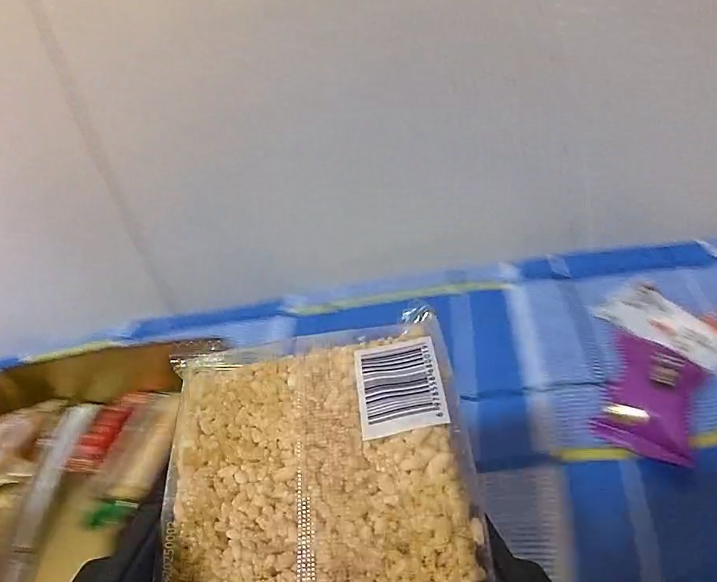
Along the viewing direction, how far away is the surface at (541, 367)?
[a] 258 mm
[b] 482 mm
a
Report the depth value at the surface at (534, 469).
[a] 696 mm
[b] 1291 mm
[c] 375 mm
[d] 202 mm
d
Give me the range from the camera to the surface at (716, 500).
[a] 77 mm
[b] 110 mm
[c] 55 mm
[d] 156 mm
d
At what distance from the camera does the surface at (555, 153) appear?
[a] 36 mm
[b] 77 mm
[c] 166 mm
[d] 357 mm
d
